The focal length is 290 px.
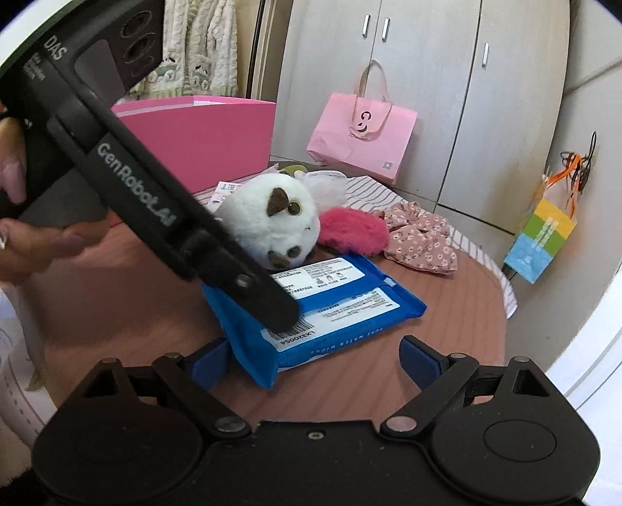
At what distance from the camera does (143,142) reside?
227mm

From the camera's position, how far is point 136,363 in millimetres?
132

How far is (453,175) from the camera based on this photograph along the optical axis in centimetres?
89.5

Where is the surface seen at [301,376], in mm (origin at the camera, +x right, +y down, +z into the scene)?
(-7, 55, 151)

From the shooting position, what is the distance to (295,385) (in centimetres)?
14.6

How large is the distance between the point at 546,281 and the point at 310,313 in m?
0.70

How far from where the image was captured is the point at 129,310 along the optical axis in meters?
0.16

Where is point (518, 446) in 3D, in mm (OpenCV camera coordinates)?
(42, 36, 41)

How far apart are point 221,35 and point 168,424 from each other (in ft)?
4.54

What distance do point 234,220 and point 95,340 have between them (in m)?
0.12

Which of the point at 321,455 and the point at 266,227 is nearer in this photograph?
the point at 321,455

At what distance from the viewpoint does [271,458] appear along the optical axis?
47mm

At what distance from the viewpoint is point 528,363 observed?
0.07 meters

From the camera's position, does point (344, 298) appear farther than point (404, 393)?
Yes

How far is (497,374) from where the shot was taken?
3.03 inches

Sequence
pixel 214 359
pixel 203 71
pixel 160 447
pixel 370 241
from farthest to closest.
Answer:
pixel 203 71 → pixel 370 241 → pixel 214 359 → pixel 160 447

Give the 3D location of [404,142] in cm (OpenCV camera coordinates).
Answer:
(27.9, -40.6, 79.7)

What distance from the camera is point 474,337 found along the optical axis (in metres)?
0.20

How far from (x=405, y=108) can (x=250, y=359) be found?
1.00 metres

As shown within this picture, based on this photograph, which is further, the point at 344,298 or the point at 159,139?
the point at 159,139

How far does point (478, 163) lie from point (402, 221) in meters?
0.81

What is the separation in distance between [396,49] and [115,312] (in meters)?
1.07

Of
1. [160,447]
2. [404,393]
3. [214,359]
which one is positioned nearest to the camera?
[160,447]
